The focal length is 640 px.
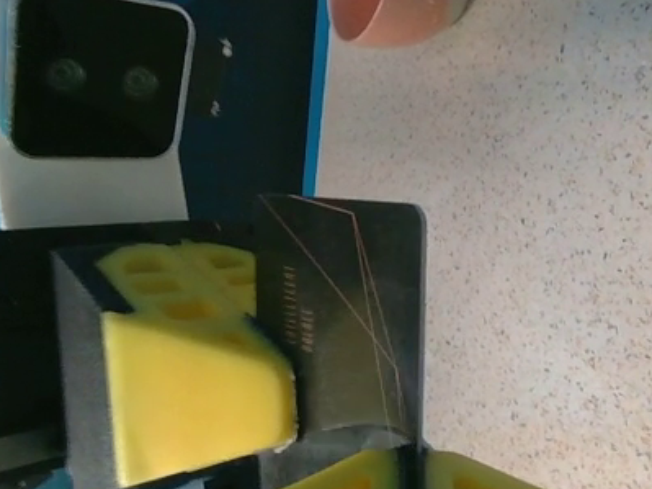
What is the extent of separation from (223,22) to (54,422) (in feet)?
2.15

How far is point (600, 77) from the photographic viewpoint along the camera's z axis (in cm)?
33.0

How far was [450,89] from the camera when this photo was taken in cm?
47.3

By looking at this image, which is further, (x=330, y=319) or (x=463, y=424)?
(x=463, y=424)

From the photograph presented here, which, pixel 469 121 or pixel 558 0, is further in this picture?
pixel 469 121

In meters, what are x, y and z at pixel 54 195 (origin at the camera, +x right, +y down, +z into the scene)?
(-0.070, -0.013, 0.175)

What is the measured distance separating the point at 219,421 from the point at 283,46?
71.2cm

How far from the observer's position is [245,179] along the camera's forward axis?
0.80 metres

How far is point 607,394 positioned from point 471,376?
0.13 meters

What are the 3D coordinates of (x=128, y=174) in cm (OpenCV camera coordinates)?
(-5.3, -1.9, 18.1)

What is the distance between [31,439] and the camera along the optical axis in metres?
0.17

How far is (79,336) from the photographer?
13.7cm

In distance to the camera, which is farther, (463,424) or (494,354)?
(463,424)

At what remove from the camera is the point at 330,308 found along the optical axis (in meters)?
0.11

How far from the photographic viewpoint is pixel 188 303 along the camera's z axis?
13.4 cm

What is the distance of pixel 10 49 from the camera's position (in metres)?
0.15

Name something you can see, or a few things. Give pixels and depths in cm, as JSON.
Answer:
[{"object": "dark credit card", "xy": [353, 321], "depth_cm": 10.1}]

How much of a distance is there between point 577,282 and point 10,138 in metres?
0.28
